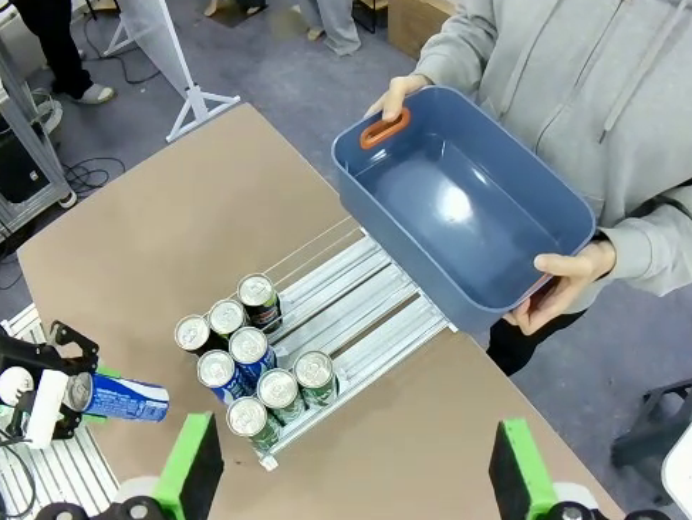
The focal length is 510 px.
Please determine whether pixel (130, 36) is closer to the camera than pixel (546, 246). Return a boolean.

False

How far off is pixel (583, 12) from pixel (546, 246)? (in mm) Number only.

294

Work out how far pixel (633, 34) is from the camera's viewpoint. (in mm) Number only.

437

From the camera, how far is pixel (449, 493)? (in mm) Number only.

681

